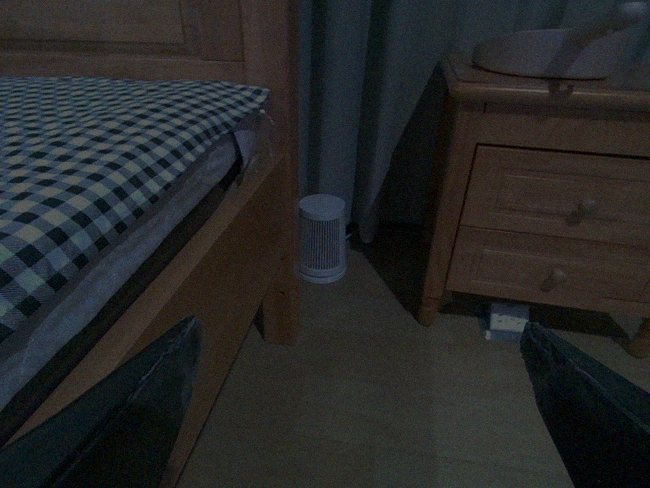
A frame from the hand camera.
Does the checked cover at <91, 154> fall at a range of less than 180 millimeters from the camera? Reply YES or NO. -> NO
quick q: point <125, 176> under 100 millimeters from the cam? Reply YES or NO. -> NO
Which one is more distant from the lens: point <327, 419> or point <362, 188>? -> Point <362, 188>
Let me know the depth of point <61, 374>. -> Approximately 248 millimeters
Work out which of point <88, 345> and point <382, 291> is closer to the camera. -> Point <88, 345>
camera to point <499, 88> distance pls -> Approximately 590 millimeters
